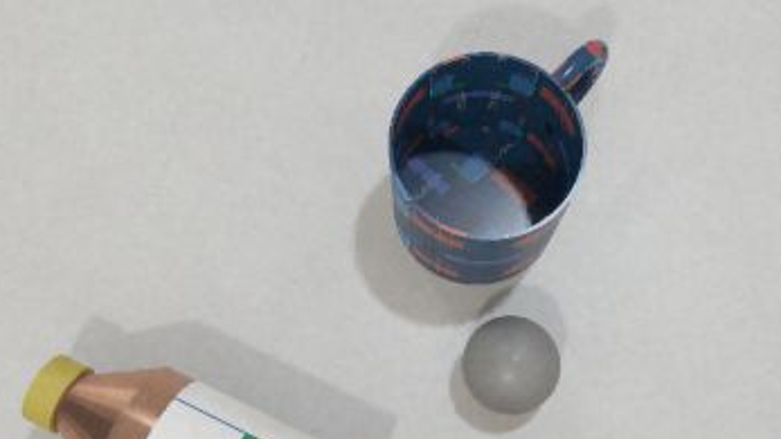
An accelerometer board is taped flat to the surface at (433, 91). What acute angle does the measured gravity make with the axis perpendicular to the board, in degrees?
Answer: Roughly 90 deg
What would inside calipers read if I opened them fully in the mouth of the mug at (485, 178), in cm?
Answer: Roughly 7.5 centimetres
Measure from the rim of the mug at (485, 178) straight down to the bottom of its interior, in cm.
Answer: Roughly 7.4 centimetres
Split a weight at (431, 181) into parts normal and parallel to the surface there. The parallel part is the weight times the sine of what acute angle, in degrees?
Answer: Roughly 0 deg
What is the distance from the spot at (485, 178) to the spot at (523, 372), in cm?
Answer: Roughly 10.2 centimetres
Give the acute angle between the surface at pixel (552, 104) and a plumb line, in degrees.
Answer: Roughly 0 deg
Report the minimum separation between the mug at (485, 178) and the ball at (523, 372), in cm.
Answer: Roughly 2.0 centimetres
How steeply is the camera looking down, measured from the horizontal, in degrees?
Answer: Roughly 74 deg
